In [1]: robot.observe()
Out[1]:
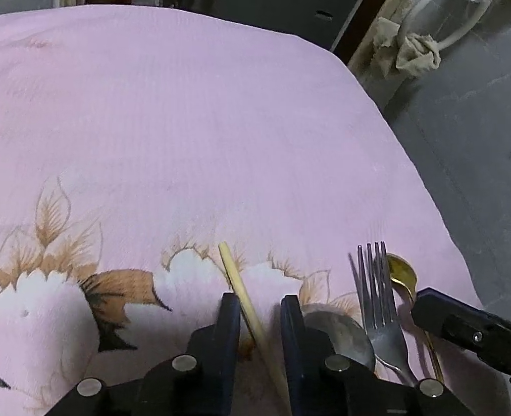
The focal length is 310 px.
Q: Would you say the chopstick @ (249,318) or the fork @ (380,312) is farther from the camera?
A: fork
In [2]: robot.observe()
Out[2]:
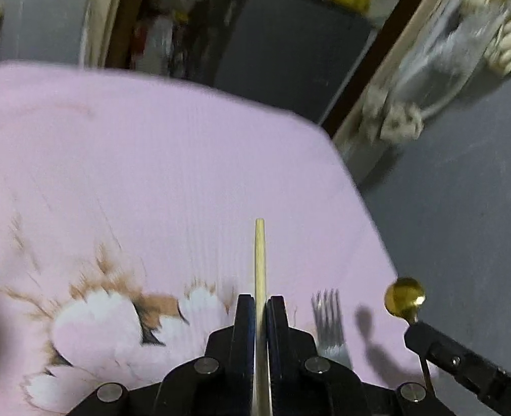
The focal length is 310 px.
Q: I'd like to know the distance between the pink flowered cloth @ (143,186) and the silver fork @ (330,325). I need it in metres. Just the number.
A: 0.17
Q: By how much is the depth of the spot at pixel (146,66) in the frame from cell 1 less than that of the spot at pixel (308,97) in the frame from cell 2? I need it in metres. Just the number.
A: 0.97
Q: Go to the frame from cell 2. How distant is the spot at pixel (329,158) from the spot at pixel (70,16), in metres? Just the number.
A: 0.57
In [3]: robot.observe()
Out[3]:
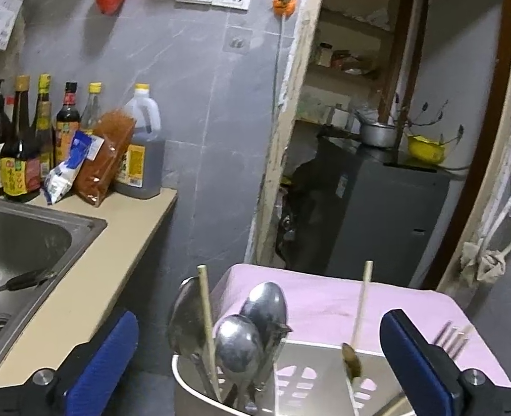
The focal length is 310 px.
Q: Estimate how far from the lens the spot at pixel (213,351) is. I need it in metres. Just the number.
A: 0.18
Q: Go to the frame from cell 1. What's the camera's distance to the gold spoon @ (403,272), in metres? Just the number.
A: 0.16
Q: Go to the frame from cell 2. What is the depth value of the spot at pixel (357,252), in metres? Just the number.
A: 0.28
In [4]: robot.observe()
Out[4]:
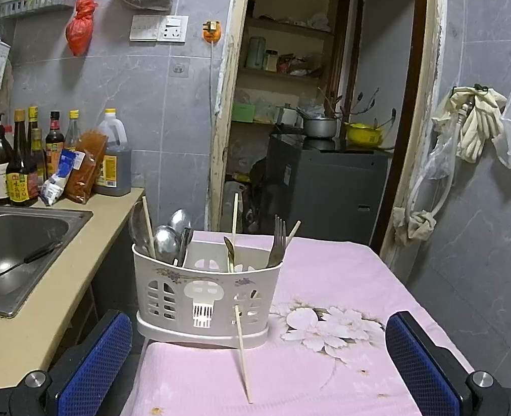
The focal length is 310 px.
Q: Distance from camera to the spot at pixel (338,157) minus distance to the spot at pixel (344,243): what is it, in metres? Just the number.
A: 0.62
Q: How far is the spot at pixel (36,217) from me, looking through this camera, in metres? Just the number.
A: 0.66
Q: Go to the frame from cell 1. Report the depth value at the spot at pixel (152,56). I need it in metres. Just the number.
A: 0.20
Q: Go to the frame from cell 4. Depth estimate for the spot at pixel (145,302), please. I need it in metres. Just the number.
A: 0.37
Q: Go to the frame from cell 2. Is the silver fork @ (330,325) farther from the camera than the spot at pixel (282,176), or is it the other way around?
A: spot at pixel (282,176)
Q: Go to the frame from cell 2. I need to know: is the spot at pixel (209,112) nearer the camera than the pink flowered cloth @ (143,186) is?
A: No.
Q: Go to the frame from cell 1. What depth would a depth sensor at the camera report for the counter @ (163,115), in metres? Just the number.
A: 0.17
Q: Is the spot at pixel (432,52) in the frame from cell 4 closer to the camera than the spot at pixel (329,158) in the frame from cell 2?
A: No.
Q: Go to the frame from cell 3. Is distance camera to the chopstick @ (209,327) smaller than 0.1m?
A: No.
